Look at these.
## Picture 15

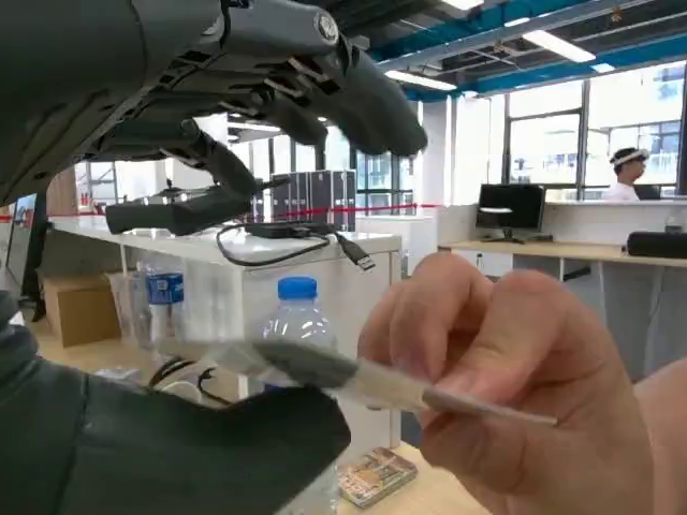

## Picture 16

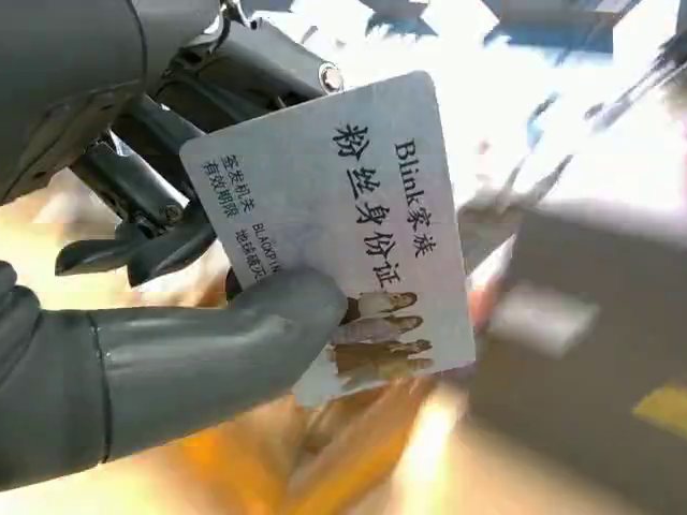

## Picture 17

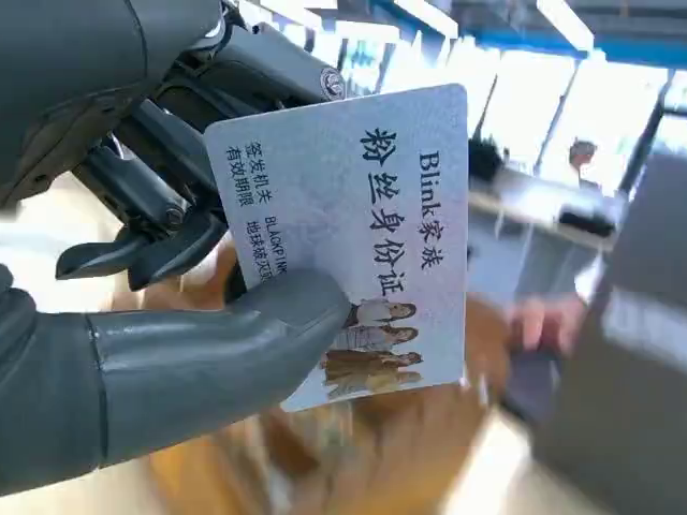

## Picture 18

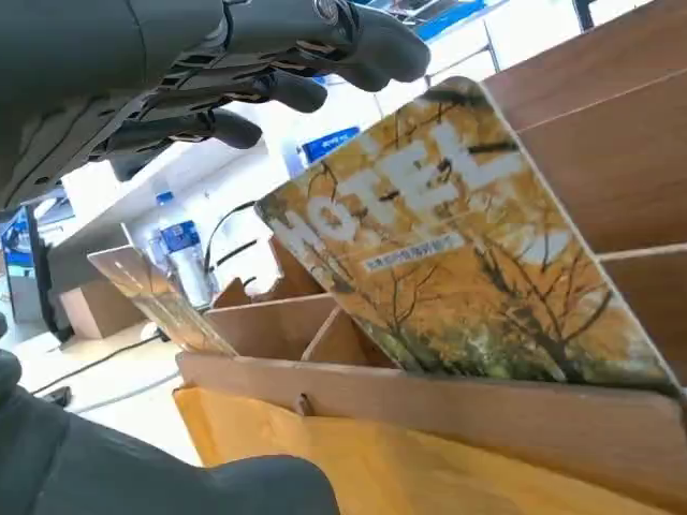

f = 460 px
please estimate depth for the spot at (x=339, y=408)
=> About 12.7 cm.
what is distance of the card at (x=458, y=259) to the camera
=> About 7.6 cm.
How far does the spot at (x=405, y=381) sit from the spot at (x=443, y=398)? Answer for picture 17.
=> About 7.9 cm.
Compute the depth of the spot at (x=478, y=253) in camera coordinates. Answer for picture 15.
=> About 265.2 cm.
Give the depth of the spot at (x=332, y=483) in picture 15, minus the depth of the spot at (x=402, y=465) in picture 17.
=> 16.7 cm.
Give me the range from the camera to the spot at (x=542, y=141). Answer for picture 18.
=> About 16.4 cm.
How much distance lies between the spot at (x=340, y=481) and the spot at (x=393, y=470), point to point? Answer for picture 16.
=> About 9.6 cm.
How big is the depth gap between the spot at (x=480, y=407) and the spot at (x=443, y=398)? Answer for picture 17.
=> About 3.7 cm.
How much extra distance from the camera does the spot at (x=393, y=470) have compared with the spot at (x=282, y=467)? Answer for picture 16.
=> About 11.5 cm.
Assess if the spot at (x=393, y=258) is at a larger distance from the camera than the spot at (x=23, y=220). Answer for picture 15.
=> No.
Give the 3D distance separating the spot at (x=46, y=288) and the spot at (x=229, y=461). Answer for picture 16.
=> About 42.9 cm.
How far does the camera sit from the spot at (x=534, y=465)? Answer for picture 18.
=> About 8.6 cm.
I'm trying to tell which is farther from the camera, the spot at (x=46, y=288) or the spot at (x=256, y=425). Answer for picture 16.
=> The spot at (x=46, y=288).
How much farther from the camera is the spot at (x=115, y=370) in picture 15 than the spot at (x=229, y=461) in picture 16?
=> 49.8 cm.
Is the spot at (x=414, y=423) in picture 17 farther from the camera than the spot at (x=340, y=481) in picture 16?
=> No.
